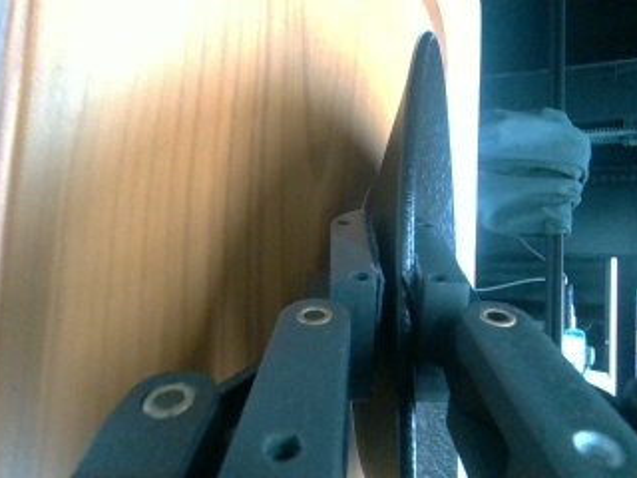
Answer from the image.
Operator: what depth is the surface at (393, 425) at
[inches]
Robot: It's 3 in away.
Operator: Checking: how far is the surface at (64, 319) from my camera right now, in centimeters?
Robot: It's 9 cm away.
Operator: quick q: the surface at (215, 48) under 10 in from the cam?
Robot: Yes
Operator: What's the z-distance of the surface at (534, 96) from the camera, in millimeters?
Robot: It's 1188 mm away.
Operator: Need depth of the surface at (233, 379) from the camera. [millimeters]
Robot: 70 mm, roughly.
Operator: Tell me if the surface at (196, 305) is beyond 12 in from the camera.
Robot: No
